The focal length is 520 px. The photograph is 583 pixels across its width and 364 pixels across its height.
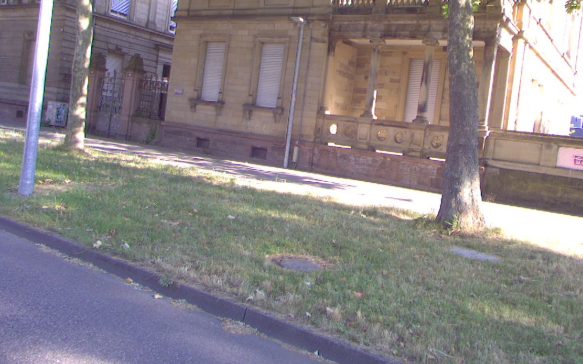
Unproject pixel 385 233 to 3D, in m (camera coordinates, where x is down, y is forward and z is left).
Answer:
(0.70, 7.35, -1.35)

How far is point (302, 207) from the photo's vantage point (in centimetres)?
883

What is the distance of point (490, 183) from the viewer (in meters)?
12.9

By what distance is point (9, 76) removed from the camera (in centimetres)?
2648

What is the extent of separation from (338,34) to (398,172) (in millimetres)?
4524

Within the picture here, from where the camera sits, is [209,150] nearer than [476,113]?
No

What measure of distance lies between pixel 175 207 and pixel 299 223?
1855 mm

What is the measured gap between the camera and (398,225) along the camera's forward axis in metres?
8.09

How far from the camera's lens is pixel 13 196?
305 inches

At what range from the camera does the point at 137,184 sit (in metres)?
9.27

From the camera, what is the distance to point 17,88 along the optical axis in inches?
1027

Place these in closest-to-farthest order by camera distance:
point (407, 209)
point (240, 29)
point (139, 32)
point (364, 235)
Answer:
point (364, 235) < point (407, 209) < point (240, 29) < point (139, 32)

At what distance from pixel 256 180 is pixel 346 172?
409cm

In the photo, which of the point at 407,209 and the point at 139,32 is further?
the point at 139,32

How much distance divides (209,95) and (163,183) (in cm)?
929

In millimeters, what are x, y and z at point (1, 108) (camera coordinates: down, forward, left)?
(-3573, 26801, 14368)

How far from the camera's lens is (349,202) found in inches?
388

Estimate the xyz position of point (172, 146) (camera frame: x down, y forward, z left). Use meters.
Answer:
(-1.28, 19.54, 4.36)

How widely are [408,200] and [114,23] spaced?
64.7ft

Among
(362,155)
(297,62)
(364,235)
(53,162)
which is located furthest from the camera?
(297,62)

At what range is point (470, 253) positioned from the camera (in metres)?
6.85

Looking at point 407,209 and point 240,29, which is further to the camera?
point 240,29

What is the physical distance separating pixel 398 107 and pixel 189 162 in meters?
6.68
